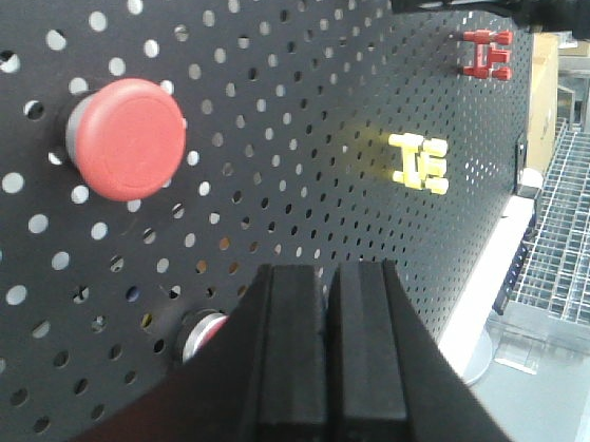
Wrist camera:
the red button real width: 0.042 m
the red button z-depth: 0.180 m
